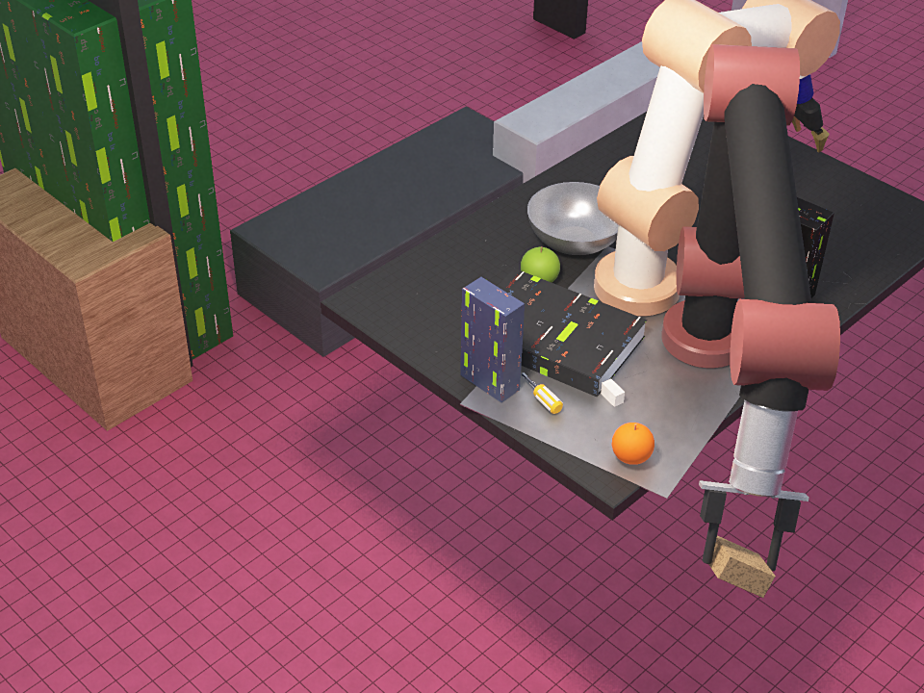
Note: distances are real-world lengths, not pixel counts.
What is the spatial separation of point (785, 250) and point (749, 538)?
1343 millimetres

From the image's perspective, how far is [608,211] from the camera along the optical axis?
218.2 cm

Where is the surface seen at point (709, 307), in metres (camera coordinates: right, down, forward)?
(0.371, -0.058, 2.109)

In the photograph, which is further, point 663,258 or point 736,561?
point 663,258

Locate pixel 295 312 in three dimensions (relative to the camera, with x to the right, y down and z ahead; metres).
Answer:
(-0.392, -0.080, 3.308)

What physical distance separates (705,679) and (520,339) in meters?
0.96

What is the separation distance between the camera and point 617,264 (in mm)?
2242

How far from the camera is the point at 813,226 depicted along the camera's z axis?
7.071ft

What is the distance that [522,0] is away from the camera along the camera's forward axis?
15.216 feet

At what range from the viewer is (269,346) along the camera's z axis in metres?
3.34

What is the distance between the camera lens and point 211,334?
3.30 meters

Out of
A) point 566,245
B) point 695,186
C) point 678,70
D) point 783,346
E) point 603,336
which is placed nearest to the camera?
point 783,346

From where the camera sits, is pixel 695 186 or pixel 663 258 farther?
pixel 695 186

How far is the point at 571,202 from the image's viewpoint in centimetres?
242.4

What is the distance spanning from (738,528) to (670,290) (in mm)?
876

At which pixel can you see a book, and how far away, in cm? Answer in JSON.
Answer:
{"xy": [572, 333], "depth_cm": 215.9}

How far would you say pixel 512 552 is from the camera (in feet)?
9.45

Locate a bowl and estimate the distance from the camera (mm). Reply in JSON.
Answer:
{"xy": [571, 218], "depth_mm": 2423}

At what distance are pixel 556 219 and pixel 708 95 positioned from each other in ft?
1.92
